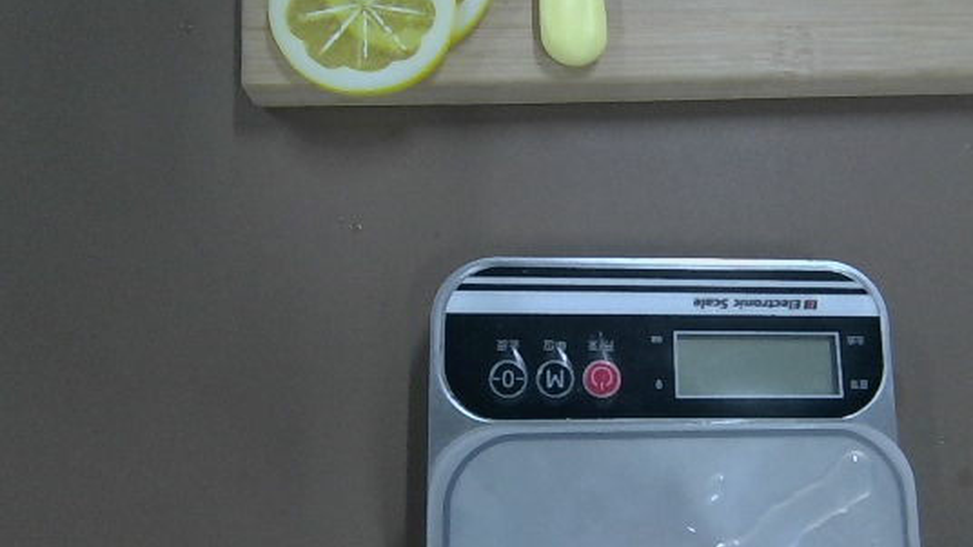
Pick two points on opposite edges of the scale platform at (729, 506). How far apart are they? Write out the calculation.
Physical span ~ 14.2 cm
Edges: (429, 506), (915, 506)
Span in the image = 915 - 429 = 486 px
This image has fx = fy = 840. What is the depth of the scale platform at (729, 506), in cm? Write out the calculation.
Distance from the camera = focal length * physical span / span in the image = 840 * 14.2 / 486 = 24.5 cm
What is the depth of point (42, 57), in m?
0.283
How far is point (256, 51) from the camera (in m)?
0.273
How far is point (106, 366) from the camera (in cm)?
26.8
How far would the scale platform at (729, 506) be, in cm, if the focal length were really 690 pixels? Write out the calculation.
Distance from the camera = focal length * physical span / span in the image = 690 * 14.2 / 486 = 20.2 cm
